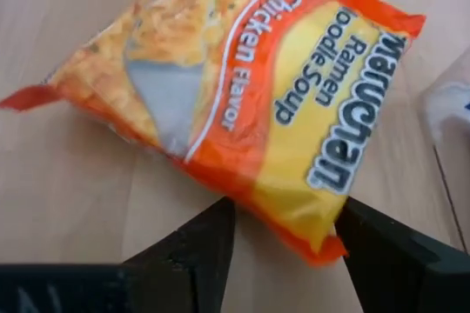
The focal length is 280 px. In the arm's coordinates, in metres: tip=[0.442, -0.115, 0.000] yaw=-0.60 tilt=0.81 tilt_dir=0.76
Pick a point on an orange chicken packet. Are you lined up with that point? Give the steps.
Orange chicken packet: at (264, 96)
Going straight down, the gripper lands at: (283, 205)
Error right in the image ≈ -0.014 m
Error up in the image ≈ 0.031 m
Image right, in the arm's axes = (cos(yaw), sin(yaw)) = (cos(-0.60), sin(-0.60)) = (0.825, -0.565)
Image up, in the arm's axes = (-sin(yaw), cos(yaw)) = (0.565, 0.825)
Move = error right × image right + error up × image up = -0.014 × (0.825, -0.565) + 0.031 × (0.565, 0.825) = (0.006, 0.033) m
Goal = tip + move = (0.442, -0.115) + (0.006, 0.033) = (0.448, -0.082) m
Length of the move = √(0.006² + 0.033²) = 0.034 m
Lined up (within 0.02 m)? 0.034 ≥ 0.02, so no
